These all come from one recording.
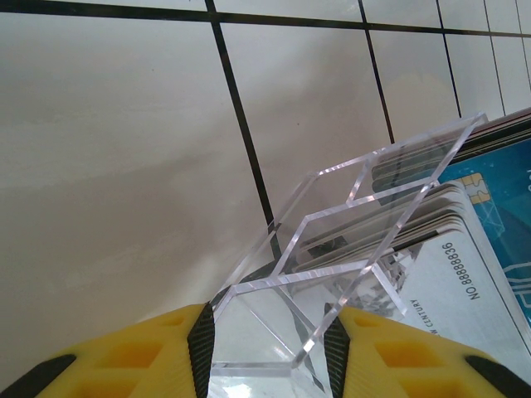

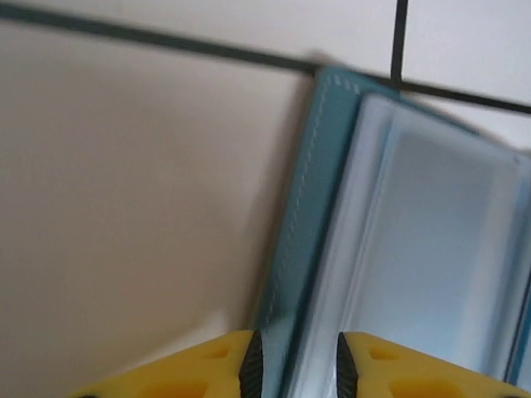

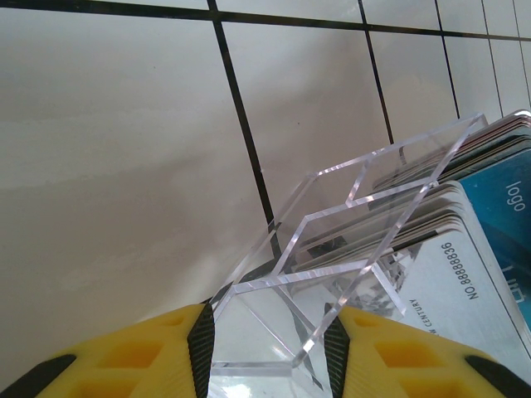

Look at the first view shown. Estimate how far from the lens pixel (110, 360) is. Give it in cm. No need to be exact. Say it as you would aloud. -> Seven centimetres
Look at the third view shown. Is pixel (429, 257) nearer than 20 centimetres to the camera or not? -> Yes
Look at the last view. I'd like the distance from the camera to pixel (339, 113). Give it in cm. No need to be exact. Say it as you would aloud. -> Sixteen centimetres
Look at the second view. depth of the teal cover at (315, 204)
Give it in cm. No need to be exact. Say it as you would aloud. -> Eleven centimetres
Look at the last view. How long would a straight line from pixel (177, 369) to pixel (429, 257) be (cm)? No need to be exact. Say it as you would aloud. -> Seven centimetres
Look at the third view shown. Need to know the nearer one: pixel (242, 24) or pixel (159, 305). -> Pixel (159, 305)
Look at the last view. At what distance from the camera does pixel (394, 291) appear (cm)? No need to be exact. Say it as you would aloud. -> Nine centimetres
